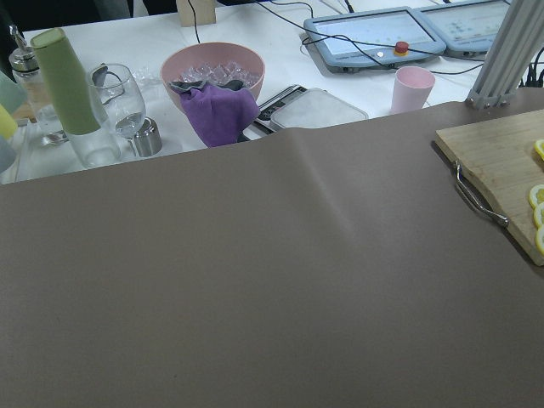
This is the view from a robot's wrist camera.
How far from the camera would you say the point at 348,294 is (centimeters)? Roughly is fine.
44 cm
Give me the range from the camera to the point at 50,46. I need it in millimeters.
534 mm
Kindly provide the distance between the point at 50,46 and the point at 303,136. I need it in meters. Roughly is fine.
0.37 m
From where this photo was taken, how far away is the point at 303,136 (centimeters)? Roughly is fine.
60 cm
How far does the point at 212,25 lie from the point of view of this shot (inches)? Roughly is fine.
41 in
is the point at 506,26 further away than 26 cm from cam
yes
